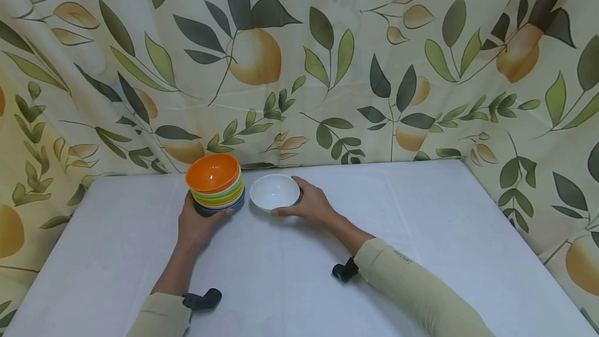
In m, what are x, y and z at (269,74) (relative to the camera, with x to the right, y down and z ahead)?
(-0.057, -0.202, 0.542)

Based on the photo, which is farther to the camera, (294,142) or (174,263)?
(294,142)

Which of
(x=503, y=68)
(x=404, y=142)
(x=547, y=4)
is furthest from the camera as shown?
(x=404, y=142)

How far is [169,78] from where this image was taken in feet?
1.664

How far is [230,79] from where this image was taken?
0.527 meters

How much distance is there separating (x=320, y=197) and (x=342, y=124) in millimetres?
204

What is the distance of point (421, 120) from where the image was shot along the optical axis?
671 millimetres

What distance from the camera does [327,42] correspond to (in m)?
0.502

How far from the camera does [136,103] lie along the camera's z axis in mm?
571

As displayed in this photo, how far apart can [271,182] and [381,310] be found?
0.355 m

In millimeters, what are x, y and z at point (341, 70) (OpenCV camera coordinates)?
(82, -214, 551)

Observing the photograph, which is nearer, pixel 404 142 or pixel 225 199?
pixel 225 199

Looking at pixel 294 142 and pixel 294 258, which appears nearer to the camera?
pixel 294 258

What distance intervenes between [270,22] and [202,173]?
0.353 metres

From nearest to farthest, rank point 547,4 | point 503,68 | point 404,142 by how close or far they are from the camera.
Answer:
point 547,4, point 503,68, point 404,142

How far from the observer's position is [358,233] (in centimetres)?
52.5

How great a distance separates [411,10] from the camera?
48.9 centimetres

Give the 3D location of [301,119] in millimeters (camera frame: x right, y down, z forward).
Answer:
(5, -124, 634)

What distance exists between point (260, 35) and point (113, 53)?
0.845 ft

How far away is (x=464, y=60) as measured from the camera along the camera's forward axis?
54.1cm

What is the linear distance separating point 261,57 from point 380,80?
24.9 cm

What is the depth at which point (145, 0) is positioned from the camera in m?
0.410

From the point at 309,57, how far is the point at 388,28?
14.7cm
